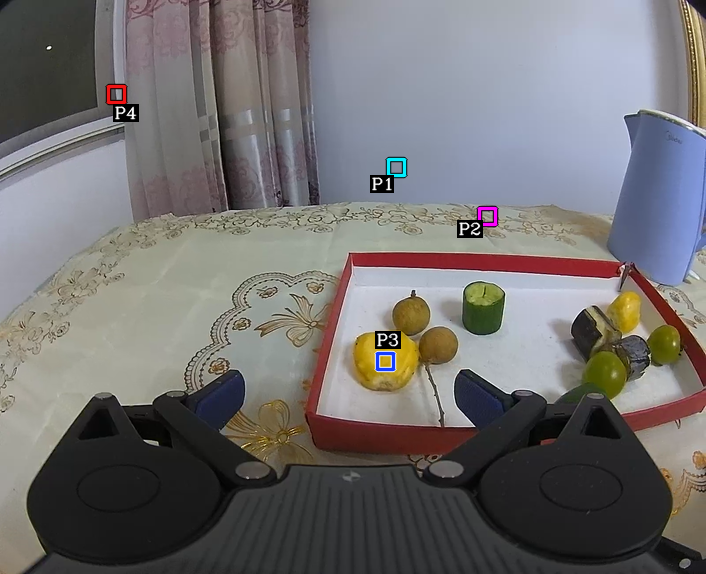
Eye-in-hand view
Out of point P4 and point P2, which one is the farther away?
point P4
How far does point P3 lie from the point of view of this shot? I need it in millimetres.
206 mm
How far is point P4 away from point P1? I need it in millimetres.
962 mm
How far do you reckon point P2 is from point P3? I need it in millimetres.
385 mm
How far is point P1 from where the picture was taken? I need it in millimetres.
1116 mm
